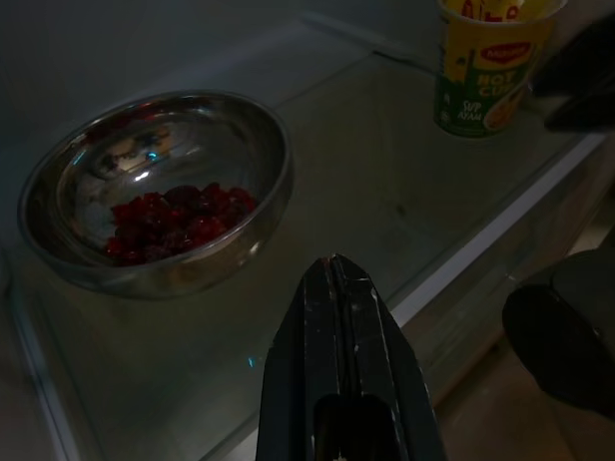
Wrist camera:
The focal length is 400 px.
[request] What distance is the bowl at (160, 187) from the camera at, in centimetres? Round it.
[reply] About 31 centimetres.
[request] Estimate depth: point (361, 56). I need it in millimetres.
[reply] Estimated at 472 millimetres.
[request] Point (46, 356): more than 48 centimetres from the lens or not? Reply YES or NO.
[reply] NO
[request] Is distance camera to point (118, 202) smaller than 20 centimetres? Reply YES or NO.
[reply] NO
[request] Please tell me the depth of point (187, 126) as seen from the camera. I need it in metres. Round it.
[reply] Estimated at 0.30 metres.
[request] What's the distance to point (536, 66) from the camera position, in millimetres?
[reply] 311 millimetres.
